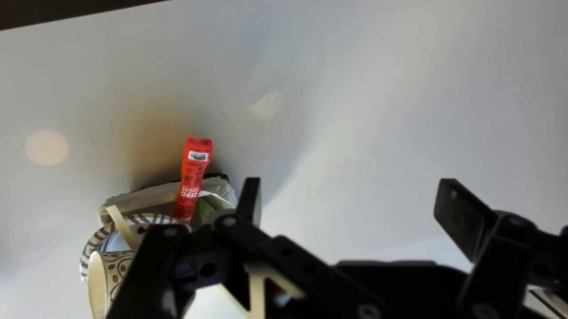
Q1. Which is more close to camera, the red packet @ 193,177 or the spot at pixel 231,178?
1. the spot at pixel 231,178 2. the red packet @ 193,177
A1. 2

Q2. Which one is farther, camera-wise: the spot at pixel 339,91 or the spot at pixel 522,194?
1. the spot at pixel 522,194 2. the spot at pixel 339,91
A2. 1

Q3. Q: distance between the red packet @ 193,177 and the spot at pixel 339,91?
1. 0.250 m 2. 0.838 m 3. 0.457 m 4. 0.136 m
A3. 1

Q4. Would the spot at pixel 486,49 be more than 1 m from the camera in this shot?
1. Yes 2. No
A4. 2

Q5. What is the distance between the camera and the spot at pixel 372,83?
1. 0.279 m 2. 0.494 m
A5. 2

